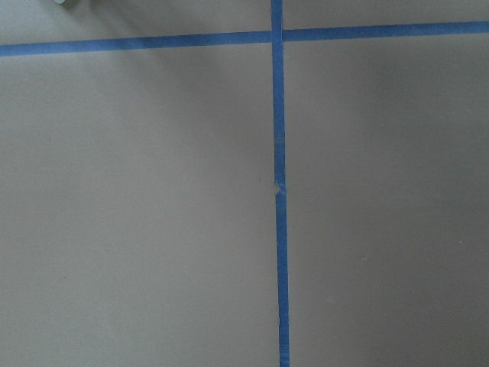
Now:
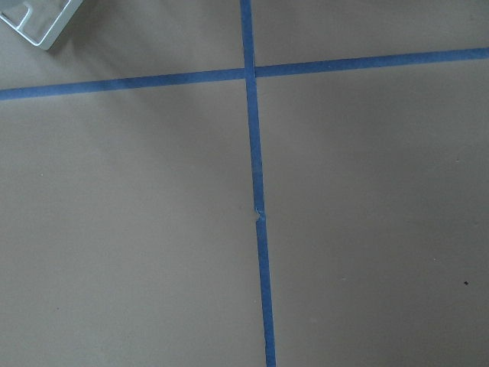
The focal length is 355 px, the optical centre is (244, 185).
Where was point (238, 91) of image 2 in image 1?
[263, 55]
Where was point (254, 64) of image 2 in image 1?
[282, 27]
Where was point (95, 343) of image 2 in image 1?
[102, 315]
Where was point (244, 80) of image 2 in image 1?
[270, 44]
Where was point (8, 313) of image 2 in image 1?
[12, 281]
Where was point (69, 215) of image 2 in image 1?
[79, 181]
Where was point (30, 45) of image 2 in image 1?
out of view
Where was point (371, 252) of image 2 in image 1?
[394, 232]
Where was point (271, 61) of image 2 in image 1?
[300, 24]
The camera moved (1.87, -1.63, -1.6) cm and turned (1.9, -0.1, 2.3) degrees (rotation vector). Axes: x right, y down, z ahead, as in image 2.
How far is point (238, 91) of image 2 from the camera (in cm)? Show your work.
Same point in image 1: (263, 55)
Lens distortion: small
Without the rotation = (263, 55) rotated by (-1.9, 0.1, -2.3) degrees = (258, 68)
Disparity in y = 68 - 91 = -23 px
Pixels from centre = 68 - 185 = -117 px
Depth = (focal length * move down - pixels from centre * move ahead) / disparity = (355 * (-1.63) - (-117) * (-1.6)) / (-23) = (-578.65 - 187.2) / (-23) = -765.85 / (-23) = 33.3 cm
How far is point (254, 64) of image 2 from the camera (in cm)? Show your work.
Same point in image 1: (282, 27)
Lens distortion: small
Without the rotation = (282, 27) rotated by (-1.9, 0.1, -2.3) degrees = (276, 39)
Disparity in y = 39 - 64 = -25 px
Pixels from centre = 39 - 185 = -146 px
Depth = (focal length * move down - pixels from centre * move ahead) / disparity = (355 * (-1.63) - (-146) * (-1.6)) / (-25) = (-578.65 - 233.6) / (-25) = -812.25 / (-25) = 32.5 cm
